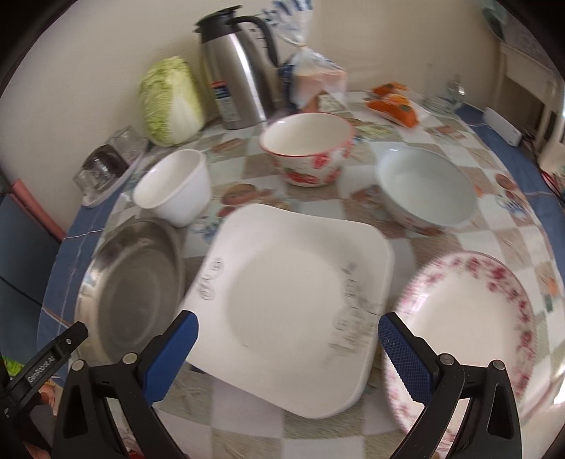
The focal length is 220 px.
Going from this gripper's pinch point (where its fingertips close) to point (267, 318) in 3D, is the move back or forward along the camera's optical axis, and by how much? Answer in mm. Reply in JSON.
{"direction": "forward", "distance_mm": 53}

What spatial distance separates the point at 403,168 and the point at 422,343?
201 millimetres

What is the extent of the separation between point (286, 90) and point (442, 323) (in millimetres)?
427

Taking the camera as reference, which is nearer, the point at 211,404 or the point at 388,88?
the point at 211,404

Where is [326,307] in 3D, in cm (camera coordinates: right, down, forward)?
(3.4, 5.0, 17.7)

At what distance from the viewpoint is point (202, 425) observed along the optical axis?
0.14m

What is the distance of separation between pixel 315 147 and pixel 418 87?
0.44 m

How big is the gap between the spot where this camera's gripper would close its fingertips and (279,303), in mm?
60

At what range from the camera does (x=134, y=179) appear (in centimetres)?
39.3

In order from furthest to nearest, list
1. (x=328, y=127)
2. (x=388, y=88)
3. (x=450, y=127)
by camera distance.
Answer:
(x=388, y=88)
(x=450, y=127)
(x=328, y=127)

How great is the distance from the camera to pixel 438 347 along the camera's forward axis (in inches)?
5.37

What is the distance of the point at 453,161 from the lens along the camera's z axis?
0.809ft

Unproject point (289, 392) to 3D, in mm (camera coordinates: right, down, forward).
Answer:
(2, 106, 135)

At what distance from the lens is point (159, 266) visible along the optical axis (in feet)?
0.81

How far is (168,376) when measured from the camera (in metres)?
0.07

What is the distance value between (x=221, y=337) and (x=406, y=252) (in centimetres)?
19.4

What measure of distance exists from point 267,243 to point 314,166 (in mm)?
95

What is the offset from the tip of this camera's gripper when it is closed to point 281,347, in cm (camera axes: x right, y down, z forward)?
(-0.5, 4.5, 3.8)

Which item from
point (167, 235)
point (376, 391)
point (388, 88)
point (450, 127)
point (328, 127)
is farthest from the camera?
point (388, 88)

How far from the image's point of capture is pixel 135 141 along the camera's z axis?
45.3 cm

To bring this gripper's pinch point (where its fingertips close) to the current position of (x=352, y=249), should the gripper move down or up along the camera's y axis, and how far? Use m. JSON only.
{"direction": "up", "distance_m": 0.036}

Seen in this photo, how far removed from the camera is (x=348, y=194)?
24.6cm

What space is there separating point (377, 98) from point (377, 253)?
1.449 ft

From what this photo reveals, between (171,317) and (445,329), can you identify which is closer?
(445,329)

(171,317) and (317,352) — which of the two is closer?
(317,352)

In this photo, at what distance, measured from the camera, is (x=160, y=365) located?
0.06 metres

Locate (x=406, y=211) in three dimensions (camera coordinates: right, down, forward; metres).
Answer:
(0.099, -0.030, 0.156)
